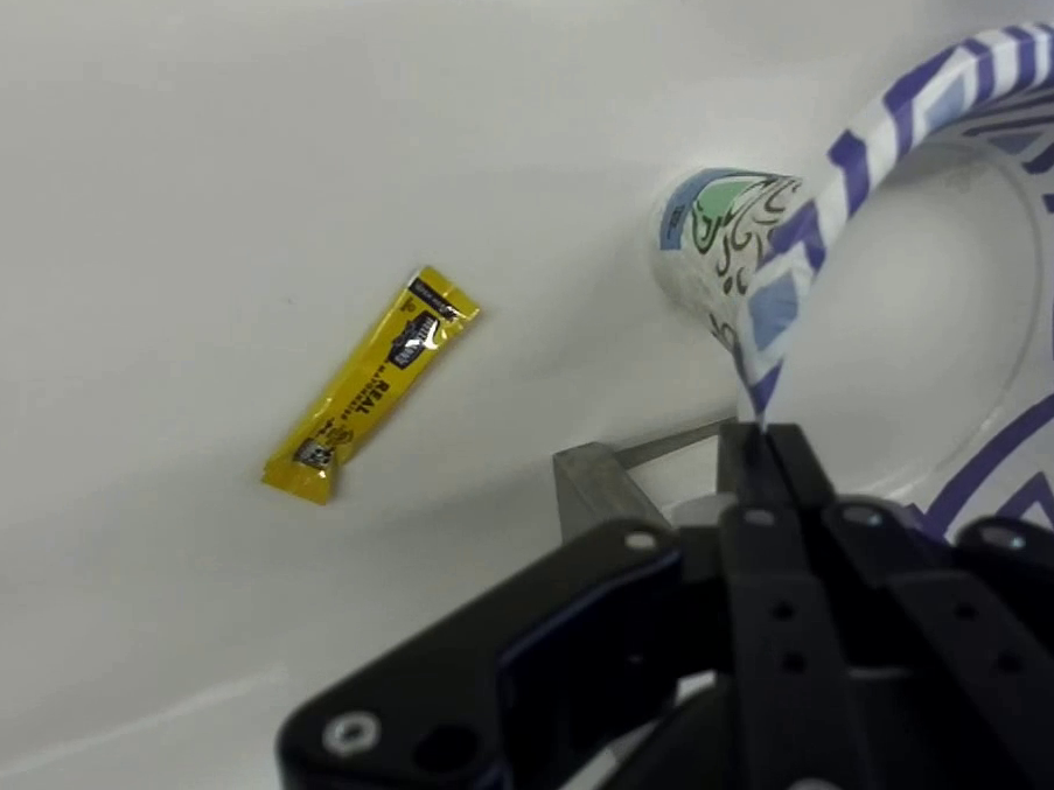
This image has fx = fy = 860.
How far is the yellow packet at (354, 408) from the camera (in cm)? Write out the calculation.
Real size ≈ 11.0 cm
Endpoints: (285, 493), (455, 285)
Size in pixels = √((455 - 285)² + (493 - 285)²) = 269 px
Depth = focal length × real size / size in pixels = 860 × 11.0 / 269 = 35.2 cm
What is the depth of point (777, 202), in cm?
30.1
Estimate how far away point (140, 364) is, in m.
0.310
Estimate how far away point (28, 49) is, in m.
0.262
